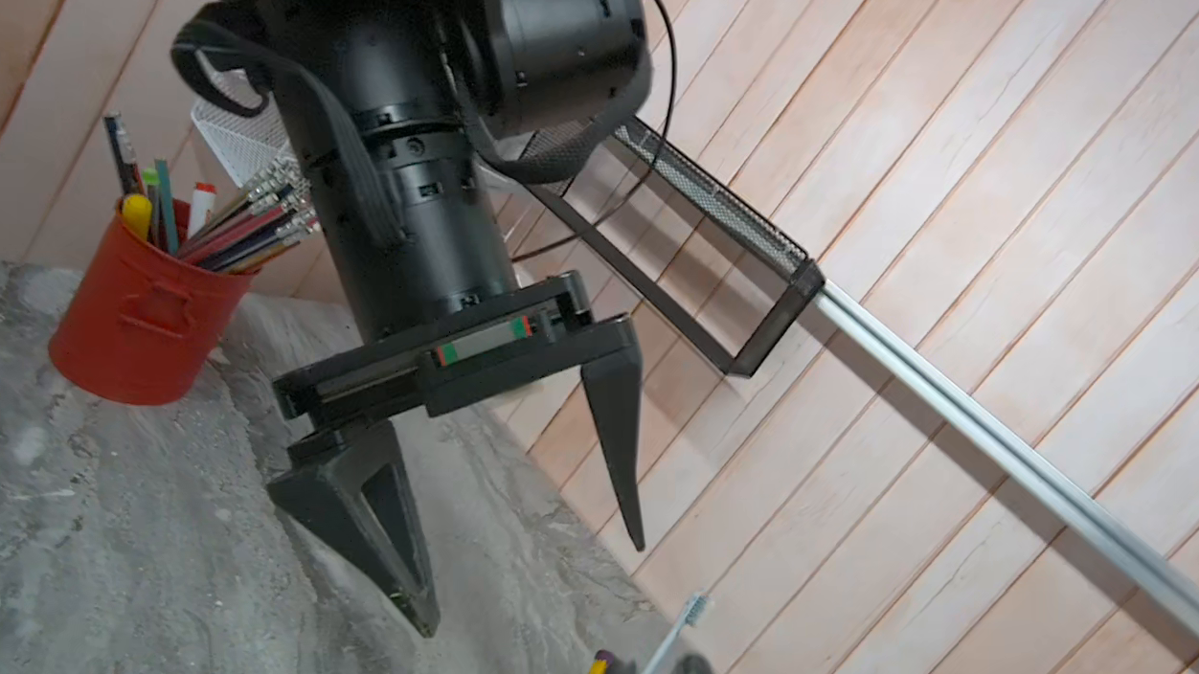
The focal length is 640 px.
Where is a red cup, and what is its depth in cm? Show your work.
Position in the image: (152, 308)
Opposite edges: (107, 398), (177, 259)
Size in the image = sqrt((177 - 107)^2 + (398 - 259)^2) = 156 px
Actual size ≈ 11.5 cm
Distance = focal length * actual size / size in the image = 640 * 11.5 / 156 = 47.2 cm
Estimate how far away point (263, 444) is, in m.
0.534
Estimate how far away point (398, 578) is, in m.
0.223
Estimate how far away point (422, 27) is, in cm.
20.7
